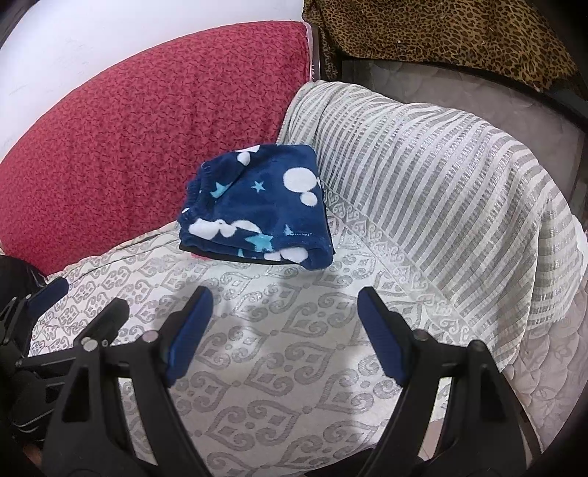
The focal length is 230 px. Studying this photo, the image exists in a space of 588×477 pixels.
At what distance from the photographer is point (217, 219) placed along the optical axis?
355 mm

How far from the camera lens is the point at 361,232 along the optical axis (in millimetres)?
402

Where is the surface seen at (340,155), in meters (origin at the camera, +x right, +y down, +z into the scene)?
(0.107, -0.164, 0.422)

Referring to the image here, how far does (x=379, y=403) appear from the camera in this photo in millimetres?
183

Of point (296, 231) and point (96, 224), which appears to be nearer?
point (296, 231)

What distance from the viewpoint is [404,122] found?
0.29 m

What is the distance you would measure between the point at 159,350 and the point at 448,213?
0.33 m

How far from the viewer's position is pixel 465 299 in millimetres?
231

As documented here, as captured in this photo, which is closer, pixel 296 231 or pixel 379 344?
pixel 379 344

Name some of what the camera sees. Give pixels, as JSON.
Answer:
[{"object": "leopard-print fabric", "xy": [441, 29]}]

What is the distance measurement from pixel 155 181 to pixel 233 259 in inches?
11.71

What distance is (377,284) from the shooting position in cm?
32.4

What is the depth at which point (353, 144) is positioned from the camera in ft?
1.27

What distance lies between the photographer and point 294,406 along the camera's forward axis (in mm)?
199

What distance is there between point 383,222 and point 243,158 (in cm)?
27.9

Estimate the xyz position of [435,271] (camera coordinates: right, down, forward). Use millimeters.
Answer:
(220, 52, 278)

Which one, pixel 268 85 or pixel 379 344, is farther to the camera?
pixel 268 85

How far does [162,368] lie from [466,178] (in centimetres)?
33.7
